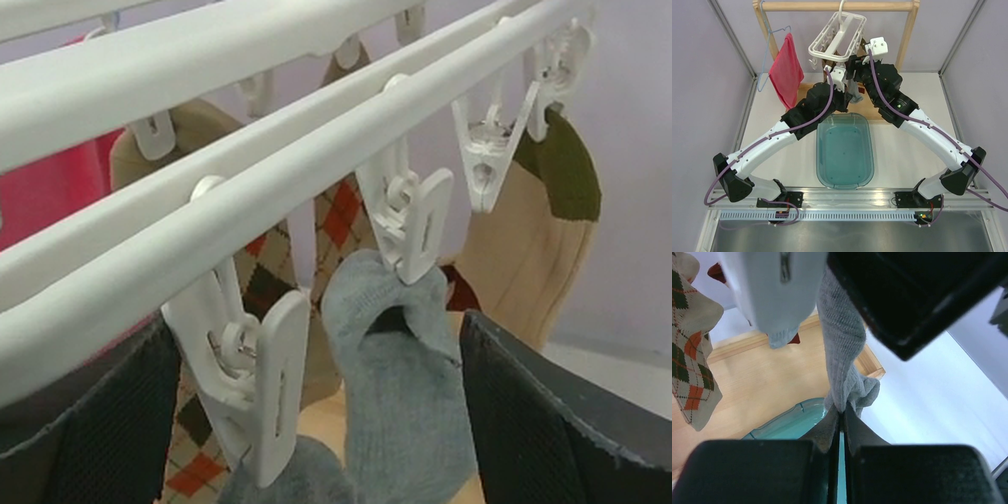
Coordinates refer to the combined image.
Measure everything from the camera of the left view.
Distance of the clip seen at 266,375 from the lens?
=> I'd say 14.3 cm.
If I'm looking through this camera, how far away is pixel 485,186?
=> Maybe 26.1 cm.
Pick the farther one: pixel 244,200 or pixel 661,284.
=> Pixel 661,284, it's more distant.
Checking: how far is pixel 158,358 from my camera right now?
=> It's roughly 12.8 cm from the lens.
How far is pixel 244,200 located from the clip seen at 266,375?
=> Estimated: 4.6 cm.
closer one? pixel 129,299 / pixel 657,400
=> Pixel 129,299 is nearer.
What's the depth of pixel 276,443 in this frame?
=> 15.8 cm or so.
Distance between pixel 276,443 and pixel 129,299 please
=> Just about 7.4 cm.
